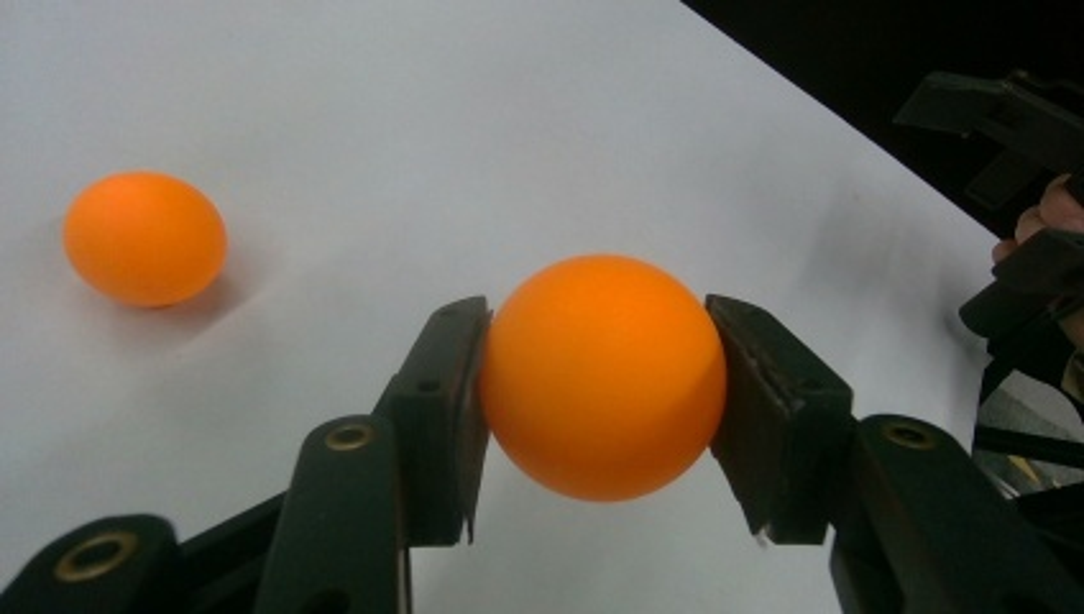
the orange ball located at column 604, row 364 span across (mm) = 35
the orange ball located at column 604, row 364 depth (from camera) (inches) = 2.6
